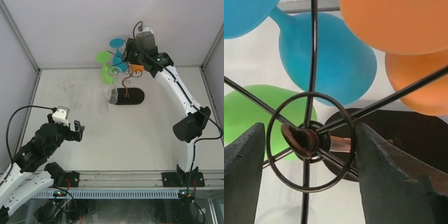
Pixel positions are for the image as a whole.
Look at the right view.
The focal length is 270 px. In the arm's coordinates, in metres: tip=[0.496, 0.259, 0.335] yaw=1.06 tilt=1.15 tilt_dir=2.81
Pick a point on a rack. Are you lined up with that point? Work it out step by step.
Rack: pixel (422, 142)
Spot straight below the gripper: (310, 127)
Offset right in the picture ≈ 0.061 m
Offset up in the picture ≈ 0.004 m
Picture right, in the arm's axes = (cos(yaw), sin(yaw)) = (cos(1.06), sin(1.06)) = (0.489, 0.872)
Picture up, in the arm's axes = (-sin(yaw), cos(yaw)) = (-0.872, 0.489)
Move = offset right · picture right + offset up · picture up = 0.061 · (0.489, 0.872) + 0.004 · (-0.872, 0.489) = (0.026, 0.055) m
New position = tip + move = (0.496, 0.259) + (0.026, 0.055) = (0.522, 0.314) m
Length of the move = √(0.026² + 0.055²) = 0.061 m
Lined up (within 0.02 m)? 0.061 ≥ 0.02, so no
